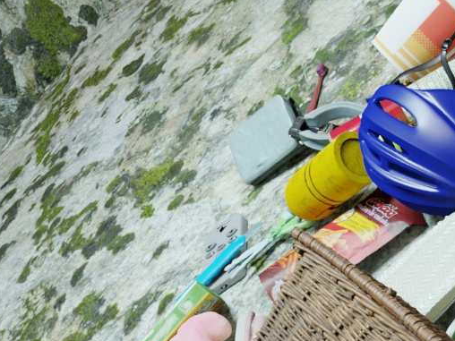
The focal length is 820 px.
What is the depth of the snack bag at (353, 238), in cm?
100.7
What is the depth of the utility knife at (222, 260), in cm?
115.8
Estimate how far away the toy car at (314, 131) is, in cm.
120.7
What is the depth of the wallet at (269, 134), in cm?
128.8
